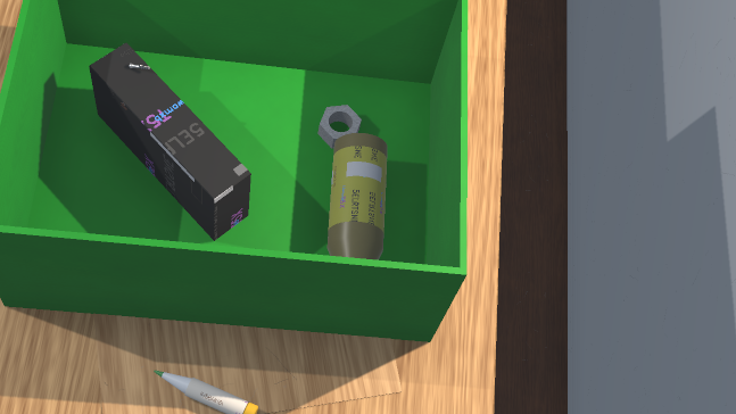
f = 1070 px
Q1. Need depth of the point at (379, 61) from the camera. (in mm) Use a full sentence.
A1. The point at (379, 61) appears at a camera distance of 1134 mm.

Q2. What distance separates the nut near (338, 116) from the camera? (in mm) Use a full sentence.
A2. Measured from the camera, the nut near (338, 116) is 1123 mm away.

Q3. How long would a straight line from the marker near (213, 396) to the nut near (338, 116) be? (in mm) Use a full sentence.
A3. The marker near (213, 396) and the nut near (338, 116) are 324 mm apart.

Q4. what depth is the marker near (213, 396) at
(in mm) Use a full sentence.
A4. The range from the camera to the marker near (213, 396) is 971 mm.

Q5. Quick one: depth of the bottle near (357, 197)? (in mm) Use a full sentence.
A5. In this image, the depth of the bottle near (357, 197) is roughly 1034 mm.

